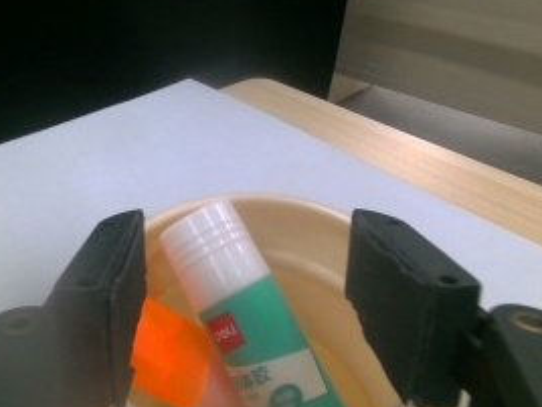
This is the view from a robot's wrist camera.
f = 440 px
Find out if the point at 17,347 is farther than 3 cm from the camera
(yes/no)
yes
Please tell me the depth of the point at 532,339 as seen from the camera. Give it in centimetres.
6.4 cm
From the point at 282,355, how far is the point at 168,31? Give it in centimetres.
83.1 cm
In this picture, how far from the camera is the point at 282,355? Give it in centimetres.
11.9 cm
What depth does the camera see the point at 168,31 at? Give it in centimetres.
83.5 cm
